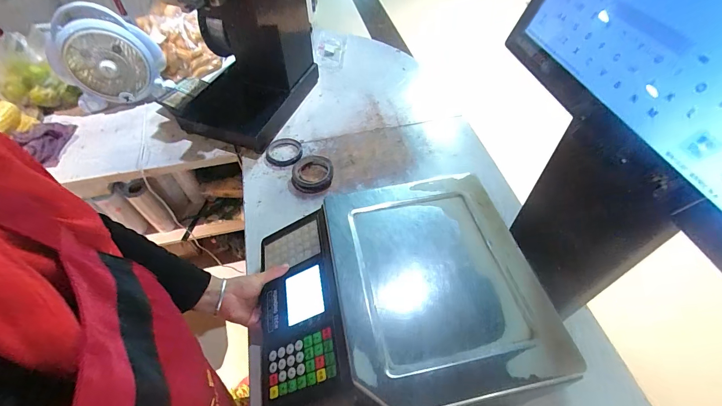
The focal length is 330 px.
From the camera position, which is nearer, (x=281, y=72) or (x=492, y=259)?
(x=492, y=259)

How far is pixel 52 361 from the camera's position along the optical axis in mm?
191

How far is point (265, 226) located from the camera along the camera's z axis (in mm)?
713

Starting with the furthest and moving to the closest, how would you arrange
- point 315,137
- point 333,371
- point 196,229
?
point 196,229
point 315,137
point 333,371

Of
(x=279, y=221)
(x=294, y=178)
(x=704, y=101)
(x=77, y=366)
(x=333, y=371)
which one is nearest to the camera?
(x=77, y=366)

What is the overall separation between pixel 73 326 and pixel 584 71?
478 millimetres

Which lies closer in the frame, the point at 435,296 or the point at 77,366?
the point at 77,366

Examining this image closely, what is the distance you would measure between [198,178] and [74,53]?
0.44 m

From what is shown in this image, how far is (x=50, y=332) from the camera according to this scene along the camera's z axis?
193 millimetres

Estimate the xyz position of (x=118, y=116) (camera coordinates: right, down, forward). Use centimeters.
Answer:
(-69.2, -24.8, 94.0)

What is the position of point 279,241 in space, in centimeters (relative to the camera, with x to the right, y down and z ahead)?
(-15.7, 7.3, 63.1)

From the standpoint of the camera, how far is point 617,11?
1.012 ft

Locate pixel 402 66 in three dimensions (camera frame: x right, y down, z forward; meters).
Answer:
(0.135, -0.444, 1.068)

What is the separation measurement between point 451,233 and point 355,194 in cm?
17.9

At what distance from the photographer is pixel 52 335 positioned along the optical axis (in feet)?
0.64

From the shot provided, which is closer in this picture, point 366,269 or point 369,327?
point 369,327

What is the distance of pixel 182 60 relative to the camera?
3.268 feet

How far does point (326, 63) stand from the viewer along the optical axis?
1076mm

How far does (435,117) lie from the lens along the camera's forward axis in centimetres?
95.8

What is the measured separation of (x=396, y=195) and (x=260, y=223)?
12.47 inches

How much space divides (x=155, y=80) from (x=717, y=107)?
3.740 feet

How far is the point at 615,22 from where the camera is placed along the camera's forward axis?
1.017 feet

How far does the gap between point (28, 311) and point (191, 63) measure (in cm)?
100.9
